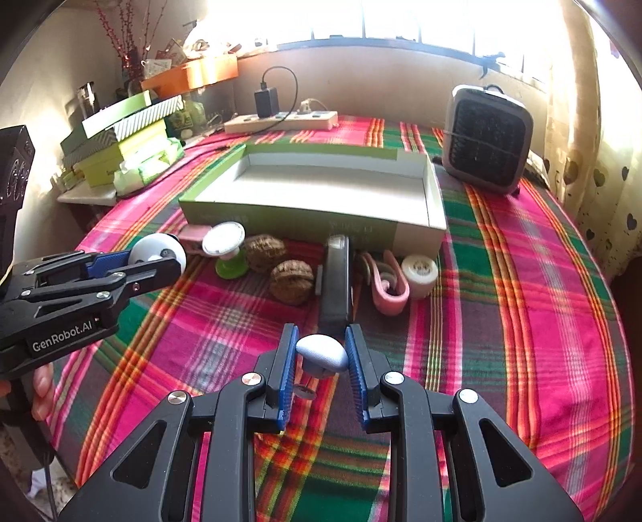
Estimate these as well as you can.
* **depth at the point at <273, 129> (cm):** 45.5
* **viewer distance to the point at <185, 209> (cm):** 21.2
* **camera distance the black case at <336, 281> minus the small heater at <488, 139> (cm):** -6.8
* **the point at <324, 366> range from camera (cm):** 9.9
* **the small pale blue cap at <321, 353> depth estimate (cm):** 10.0
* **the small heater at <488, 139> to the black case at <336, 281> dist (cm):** 26.2
